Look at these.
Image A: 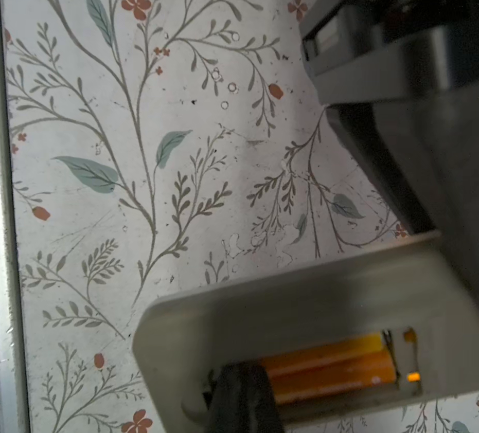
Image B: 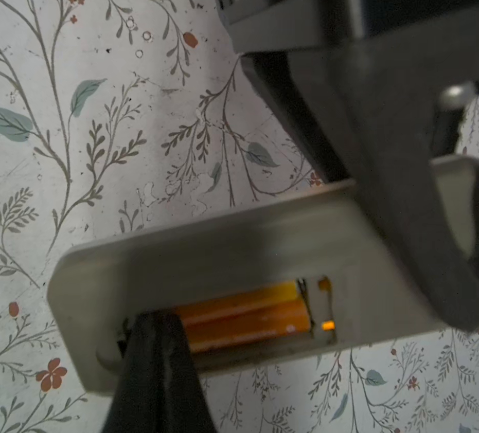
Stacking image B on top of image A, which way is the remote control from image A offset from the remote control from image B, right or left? right
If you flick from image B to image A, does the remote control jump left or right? right
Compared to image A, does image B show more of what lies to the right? yes
